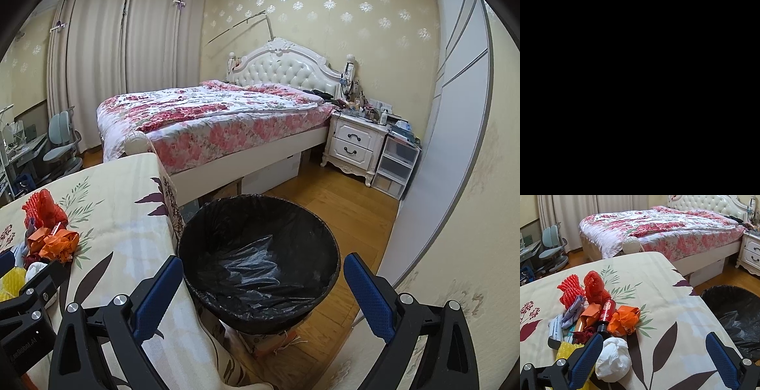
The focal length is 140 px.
[request] How far is the white paper ball at pixel <613, 359> from me, looking through this camera? Round it.
[reply] 13 cm
[request] How far is the floral cover at pixel <658, 230> from me, looking through this camera? Round it.
[reply] 78 cm
[request] How far is the bin at pixel <742, 313> from me, looking through this camera? Round it.
[reply] 36 cm
[request] How far is the desk chair at pixel <549, 253> from me, looking through this camera? Round it.
[reply] 188 cm
[request] How far is the red bottle at pixel <607, 312> from me, looking through this camera? Round it.
[reply] 22 cm
[request] How far is the leaf-print tablecloth at pixel <676, 309> from me, looking through this camera? Round it.
[reply] 24 cm
[request] Depth estimate for the spot at <728, 248>, please. Round it.
[reply] 125 cm
